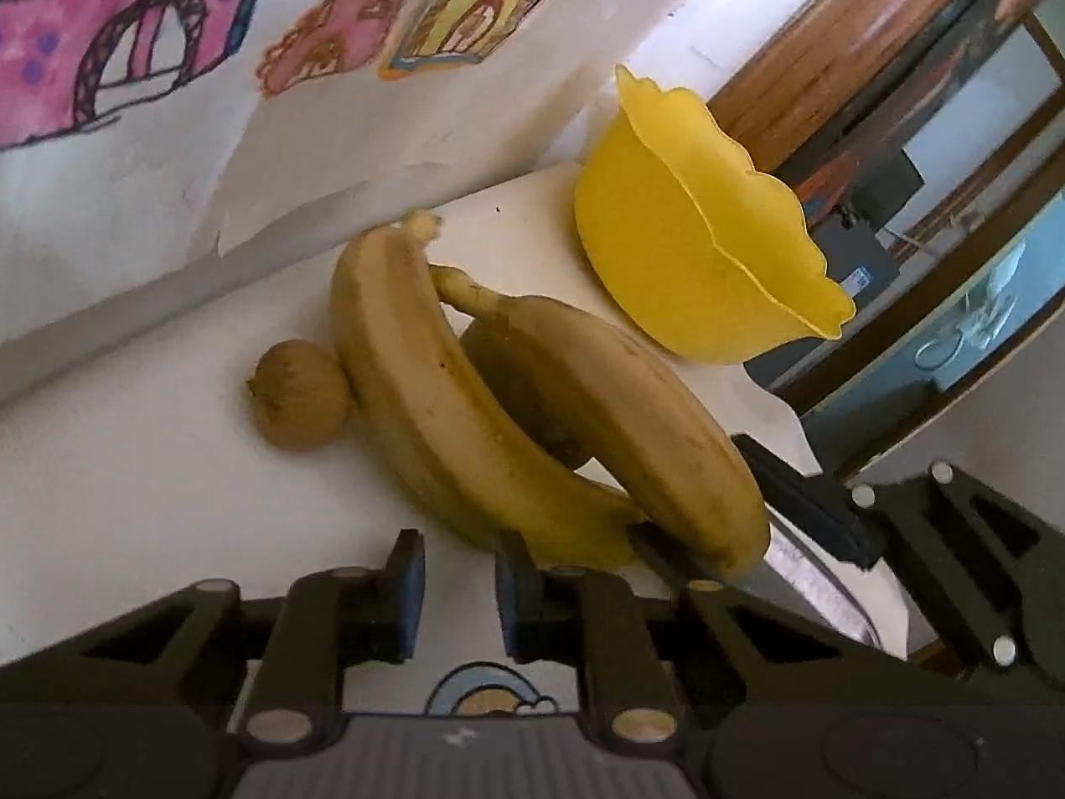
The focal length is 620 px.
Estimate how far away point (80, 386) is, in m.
0.134
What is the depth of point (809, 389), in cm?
214.5
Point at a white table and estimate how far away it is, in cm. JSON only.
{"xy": [64, 510], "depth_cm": 11.5}
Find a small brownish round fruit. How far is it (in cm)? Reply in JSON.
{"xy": [300, 396], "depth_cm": 16.0}
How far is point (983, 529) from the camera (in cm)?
12.2
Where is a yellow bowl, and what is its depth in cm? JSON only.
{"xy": [700, 258], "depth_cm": 29.7}
